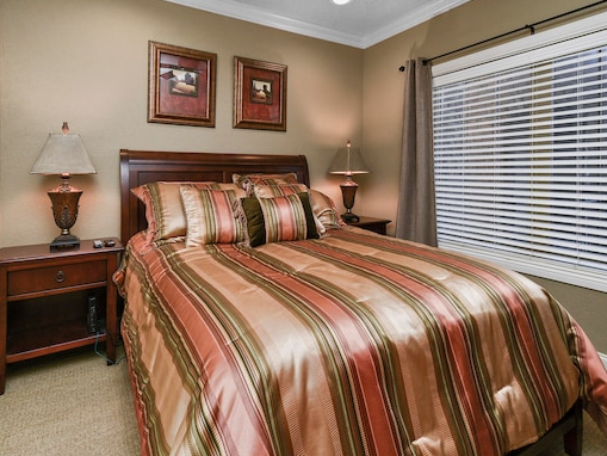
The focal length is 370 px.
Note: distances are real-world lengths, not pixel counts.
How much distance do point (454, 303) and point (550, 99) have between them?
1978mm

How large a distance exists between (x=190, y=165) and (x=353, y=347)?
7.83ft

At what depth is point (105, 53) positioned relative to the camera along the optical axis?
2727 mm

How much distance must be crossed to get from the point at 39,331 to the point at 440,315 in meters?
2.50

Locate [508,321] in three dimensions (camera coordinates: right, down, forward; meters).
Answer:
(0.80, 0.37, 1.48)

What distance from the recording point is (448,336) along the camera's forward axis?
1313mm

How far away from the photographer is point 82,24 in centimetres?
263

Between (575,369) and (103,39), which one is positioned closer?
(575,369)

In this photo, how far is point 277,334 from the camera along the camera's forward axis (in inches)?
42.5

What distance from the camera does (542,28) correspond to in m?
2.54

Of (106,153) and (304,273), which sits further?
(106,153)

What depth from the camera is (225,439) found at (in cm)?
91

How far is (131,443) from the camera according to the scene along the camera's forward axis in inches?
68.3

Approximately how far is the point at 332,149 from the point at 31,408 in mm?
3177

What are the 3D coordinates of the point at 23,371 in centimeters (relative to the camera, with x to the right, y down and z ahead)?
(-175, 90, 234)

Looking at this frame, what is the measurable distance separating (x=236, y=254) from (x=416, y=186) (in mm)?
1993

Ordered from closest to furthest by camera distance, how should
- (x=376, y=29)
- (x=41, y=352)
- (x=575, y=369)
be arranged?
(x=575, y=369), (x=41, y=352), (x=376, y=29)

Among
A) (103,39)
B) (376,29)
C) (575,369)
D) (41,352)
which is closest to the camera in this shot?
(575,369)

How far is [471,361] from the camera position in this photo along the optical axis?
1358 mm

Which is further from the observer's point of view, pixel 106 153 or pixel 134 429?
pixel 106 153

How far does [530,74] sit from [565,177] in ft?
2.56

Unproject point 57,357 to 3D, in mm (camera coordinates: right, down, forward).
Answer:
(-1659, 872, 2527)

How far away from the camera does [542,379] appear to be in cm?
151
